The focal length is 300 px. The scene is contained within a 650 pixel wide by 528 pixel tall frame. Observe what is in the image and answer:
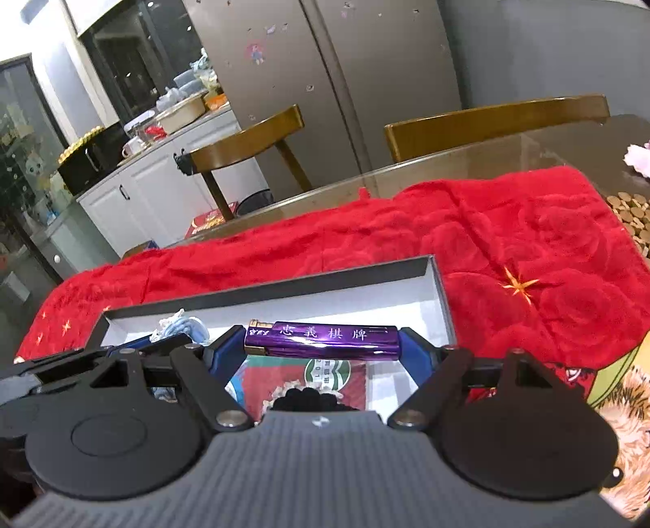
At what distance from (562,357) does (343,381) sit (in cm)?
13.3

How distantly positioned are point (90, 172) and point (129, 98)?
63.3 centimetres

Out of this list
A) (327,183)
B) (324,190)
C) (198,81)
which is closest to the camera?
(324,190)

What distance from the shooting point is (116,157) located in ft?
5.011

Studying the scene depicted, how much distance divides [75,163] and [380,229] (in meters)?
2.070

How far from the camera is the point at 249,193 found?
1.665 metres

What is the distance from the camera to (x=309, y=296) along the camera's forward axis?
0.662 feet

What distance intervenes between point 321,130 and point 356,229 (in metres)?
0.993

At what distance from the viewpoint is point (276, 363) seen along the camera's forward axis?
0.191 metres

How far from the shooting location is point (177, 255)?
0.352 meters

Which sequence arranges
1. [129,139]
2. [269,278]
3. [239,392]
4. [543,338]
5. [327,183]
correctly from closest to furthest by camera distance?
[543,338]
[239,392]
[269,278]
[327,183]
[129,139]

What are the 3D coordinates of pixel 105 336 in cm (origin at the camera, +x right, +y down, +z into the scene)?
(-22.7, 8.2, 25.3)

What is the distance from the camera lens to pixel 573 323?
0.438 feet

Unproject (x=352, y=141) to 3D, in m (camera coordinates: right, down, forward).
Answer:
(0.132, -0.482, 1.180)

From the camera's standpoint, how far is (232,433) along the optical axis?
5.1cm

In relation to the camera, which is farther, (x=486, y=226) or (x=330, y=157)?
(x=330, y=157)

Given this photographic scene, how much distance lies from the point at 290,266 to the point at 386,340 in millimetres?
158

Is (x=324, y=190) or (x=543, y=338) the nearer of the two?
(x=543, y=338)

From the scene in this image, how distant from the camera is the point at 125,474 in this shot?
0.034m

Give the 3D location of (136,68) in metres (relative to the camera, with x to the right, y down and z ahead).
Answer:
(-1.278, -1.315, 1.499)

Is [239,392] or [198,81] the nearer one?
[239,392]

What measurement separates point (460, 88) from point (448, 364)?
1429mm

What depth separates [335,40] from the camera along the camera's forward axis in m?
0.911
